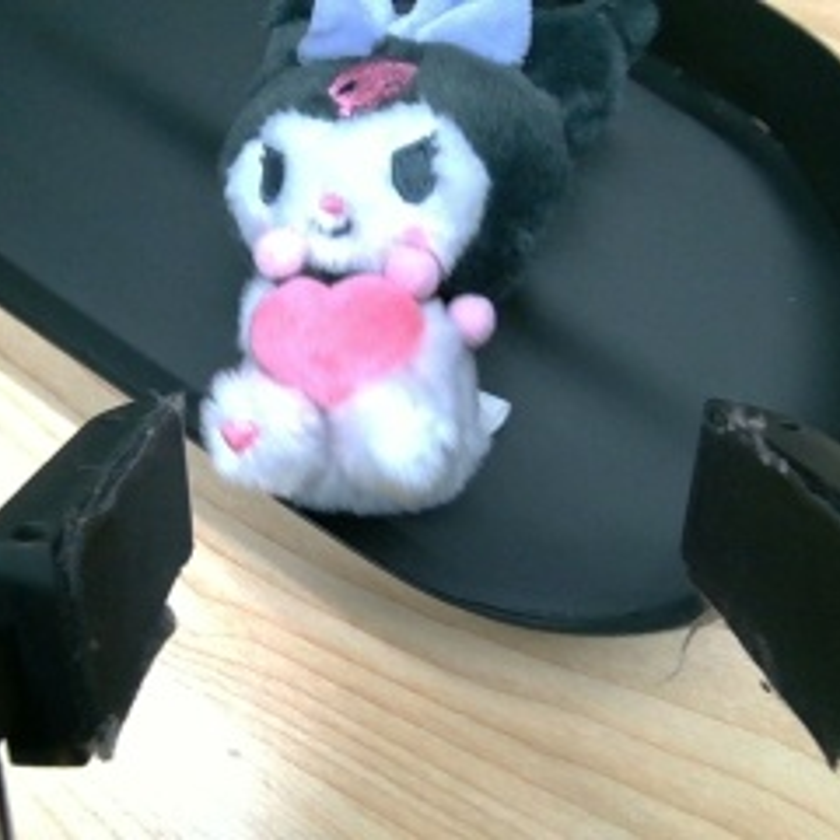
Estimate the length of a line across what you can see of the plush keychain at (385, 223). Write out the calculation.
Real span ≈ 6.6 cm
Endpoints: (221, 163), (517, 271)
Span in the image = sqrt((517 - 221)^2 + (271 - 163)^2) = 315 px
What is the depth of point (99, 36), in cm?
20.8
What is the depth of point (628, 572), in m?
0.176
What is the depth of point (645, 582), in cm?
17.5
